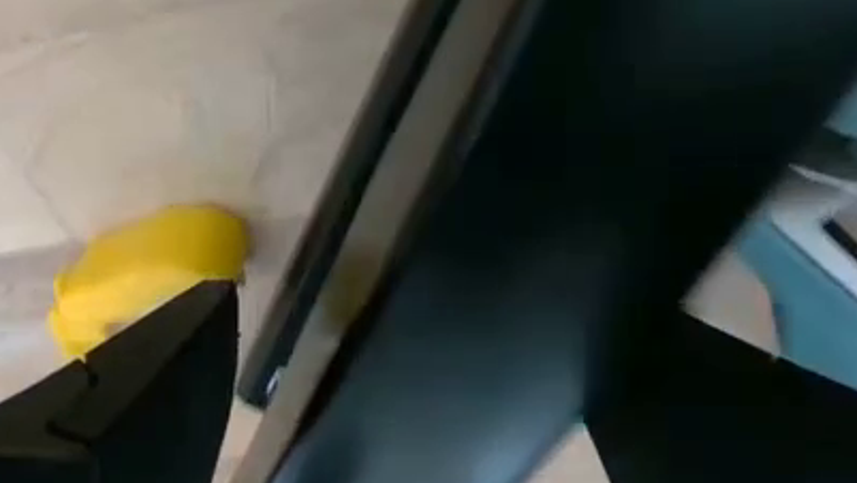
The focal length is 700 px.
[request] If the yellow stapler remover's image x-coordinate (increasing rightward) were mistakenly reported using the black stapler's, would the value be too large or too small?
[reply] too large
[request] Relative to the black stapler, does the yellow stapler remover belong to the foreground or the background of the shot?
[reply] the background
[request] If the black stapler and the yellow stapler remover were accidentally swapped, on which side of the black stapler would the yellow stapler remover then be, left or right?
[reply] right
[request] If the gripper always grabs whichever remaining object is closest to the camera, would it grab the black stapler later than the yellow stapler remover?
[reply] no
[request] If your eyes travel up the frame, which of the yellow stapler remover or the black stapler is the final one they meet?
[reply] the black stapler
